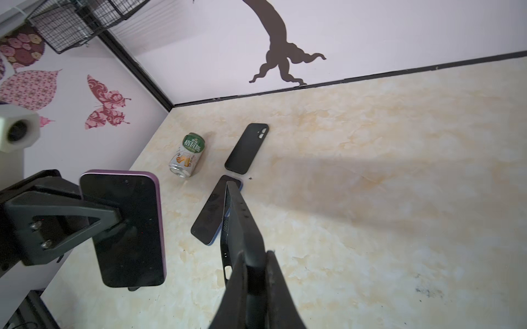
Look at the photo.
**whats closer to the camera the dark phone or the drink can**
the dark phone

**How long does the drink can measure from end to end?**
12.0 centimeters

